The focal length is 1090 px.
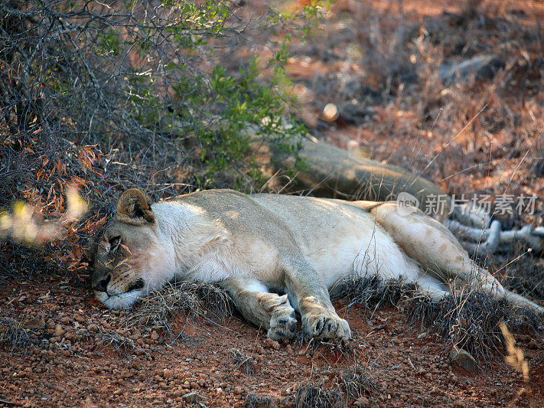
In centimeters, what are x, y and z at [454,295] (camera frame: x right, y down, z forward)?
(126, 63, 753)

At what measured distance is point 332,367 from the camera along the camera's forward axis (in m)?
6.36

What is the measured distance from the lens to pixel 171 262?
7.78 meters

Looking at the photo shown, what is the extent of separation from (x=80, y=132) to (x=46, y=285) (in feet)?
6.25

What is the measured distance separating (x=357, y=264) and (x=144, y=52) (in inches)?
104

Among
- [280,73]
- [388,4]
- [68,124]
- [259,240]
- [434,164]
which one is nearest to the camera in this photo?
[259,240]

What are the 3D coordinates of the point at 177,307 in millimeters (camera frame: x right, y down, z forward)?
(-625, 686, 7224)

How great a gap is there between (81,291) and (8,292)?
0.59 metres

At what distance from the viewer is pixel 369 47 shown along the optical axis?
20365mm

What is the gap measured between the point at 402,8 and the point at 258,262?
1643cm

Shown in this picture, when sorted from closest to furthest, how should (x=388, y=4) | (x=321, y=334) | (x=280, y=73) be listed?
(x=321, y=334) < (x=280, y=73) < (x=388, y=4)

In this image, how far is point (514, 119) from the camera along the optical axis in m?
15.2

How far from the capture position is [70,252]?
278 inches

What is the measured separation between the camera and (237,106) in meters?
10.4

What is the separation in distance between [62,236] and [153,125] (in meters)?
3.14

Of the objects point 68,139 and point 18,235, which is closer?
point 18,235

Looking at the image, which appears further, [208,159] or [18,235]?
[208,159]

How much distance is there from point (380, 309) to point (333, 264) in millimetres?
637

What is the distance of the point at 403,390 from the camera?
605 cm

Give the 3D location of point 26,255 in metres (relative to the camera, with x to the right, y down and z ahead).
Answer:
(-1.71, 0.36, 7.58)

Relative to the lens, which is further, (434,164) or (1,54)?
(434,164)

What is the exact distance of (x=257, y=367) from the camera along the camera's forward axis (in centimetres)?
626

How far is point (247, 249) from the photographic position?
780cm
